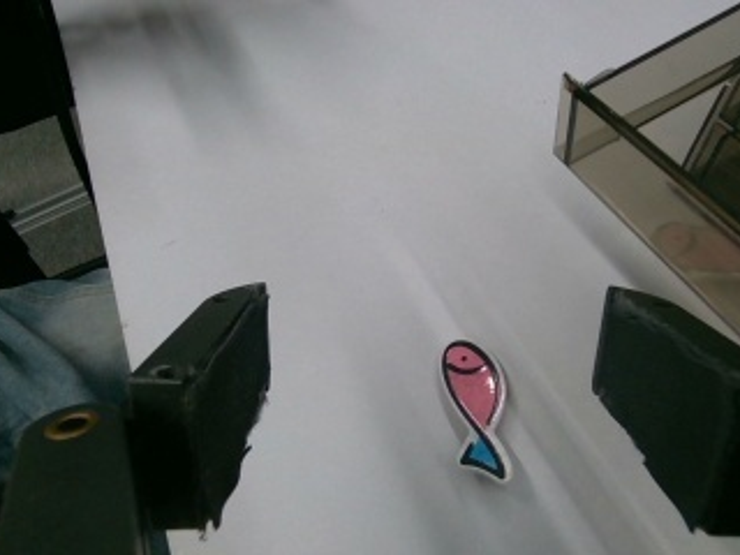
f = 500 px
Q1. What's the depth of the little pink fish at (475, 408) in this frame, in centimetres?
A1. around 17.8 cm

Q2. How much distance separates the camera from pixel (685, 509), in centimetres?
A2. around 7.3 cm

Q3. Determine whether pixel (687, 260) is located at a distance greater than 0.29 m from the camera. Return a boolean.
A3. false

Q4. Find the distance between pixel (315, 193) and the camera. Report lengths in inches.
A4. around 10.1 in

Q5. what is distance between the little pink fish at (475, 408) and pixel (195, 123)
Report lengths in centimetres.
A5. around 23.5 cm

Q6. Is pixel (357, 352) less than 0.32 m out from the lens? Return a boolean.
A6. true

